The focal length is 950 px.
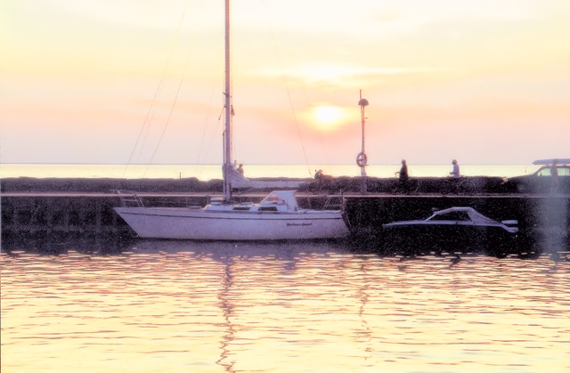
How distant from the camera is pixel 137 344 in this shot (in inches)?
640

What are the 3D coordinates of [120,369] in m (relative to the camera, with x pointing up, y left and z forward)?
(-2.73, 2.44, 14.15)

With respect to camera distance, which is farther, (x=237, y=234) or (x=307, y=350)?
(x=237, y=234)

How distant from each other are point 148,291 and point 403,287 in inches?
259

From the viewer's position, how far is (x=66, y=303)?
2155 cm

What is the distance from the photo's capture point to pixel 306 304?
21547mm

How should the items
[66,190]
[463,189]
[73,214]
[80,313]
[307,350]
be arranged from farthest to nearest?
[66,190]
[463,189]
[73,214]
[80,313]
[307,350]

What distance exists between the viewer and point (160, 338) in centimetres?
1673

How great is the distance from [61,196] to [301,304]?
26.7m

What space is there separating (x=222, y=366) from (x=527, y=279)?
14.7 meters

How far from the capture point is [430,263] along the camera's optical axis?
3170 centimetres

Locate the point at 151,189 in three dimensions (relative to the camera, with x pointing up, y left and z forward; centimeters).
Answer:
(-19, 938, 6700)

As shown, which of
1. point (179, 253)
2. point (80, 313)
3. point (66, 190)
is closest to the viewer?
point (80, 313)

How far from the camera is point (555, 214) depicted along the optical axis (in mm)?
44375

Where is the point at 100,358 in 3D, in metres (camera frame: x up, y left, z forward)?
(-2.71, 2.92, 15.02)

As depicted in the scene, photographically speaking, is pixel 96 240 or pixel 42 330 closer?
pixel 42 330

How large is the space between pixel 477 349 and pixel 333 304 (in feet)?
20.1

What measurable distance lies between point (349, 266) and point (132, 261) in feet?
24.2

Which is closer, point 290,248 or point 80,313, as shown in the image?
point 80,313

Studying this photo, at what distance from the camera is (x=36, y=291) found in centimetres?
2362

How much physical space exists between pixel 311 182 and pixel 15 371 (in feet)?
90.5

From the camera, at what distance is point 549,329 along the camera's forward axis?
17812 millimetres

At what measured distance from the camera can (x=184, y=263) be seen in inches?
1237
